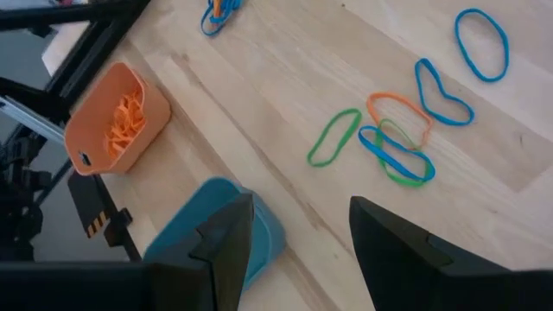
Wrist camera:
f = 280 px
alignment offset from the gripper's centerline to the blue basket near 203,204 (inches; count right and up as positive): -3.7, -4.1
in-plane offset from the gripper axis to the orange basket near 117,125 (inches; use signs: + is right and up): -10.1, -1.9
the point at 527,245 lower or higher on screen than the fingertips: lower
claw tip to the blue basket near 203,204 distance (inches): 8.9
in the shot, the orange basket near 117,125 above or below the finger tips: above
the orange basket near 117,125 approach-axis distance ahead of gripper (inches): 12.6
